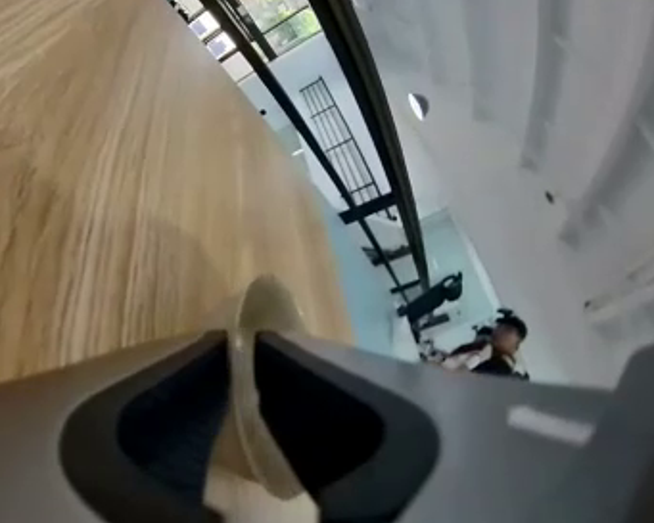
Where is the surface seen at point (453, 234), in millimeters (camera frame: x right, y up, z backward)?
(2612, 472, -6113)

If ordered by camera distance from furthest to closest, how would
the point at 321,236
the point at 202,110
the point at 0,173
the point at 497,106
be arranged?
the point at 497,106 > the point at 321,236 > the point at 202,110 > the point at 0,173

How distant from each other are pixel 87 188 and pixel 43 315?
69 millimetres

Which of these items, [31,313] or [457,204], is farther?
[457,204]

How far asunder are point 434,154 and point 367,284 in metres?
6.033

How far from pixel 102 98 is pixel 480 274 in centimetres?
645.7

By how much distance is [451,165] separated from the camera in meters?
5.906

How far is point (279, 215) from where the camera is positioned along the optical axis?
39.3 centimetres

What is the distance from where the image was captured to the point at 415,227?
145.8 cm

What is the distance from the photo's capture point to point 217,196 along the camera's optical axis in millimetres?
246

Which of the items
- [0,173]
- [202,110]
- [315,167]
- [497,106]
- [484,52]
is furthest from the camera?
[315,167]

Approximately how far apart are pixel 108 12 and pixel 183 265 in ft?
0.767

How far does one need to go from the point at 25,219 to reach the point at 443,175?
21.800 ft

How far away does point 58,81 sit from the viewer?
0.308 ft

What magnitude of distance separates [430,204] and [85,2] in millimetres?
6441

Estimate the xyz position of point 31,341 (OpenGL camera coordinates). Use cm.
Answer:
(-10.4, -3.9, -7.4)

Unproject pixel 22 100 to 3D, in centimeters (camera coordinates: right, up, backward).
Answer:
(-14.3, 7.1, -7.3)

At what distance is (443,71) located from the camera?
5.549m

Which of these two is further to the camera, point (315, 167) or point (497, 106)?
point (315, 167)

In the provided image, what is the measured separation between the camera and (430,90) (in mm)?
6228

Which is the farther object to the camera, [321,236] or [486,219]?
[486,219]

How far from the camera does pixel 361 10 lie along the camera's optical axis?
554.9cm

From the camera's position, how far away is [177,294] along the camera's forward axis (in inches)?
6.43
